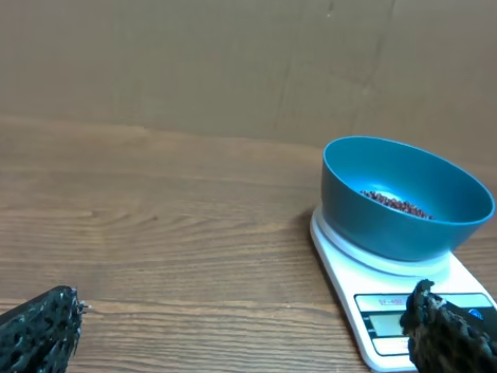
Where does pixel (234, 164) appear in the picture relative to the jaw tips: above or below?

above

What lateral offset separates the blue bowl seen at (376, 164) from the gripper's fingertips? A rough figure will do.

right: 6 inches

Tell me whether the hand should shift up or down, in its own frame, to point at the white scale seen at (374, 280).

down

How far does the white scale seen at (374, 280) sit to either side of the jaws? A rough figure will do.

right: 5 inches

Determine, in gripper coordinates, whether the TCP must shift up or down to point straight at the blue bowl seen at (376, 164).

down

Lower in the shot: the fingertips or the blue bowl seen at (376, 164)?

the fingertips

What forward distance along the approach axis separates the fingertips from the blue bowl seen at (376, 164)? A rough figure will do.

roughly 13 inches

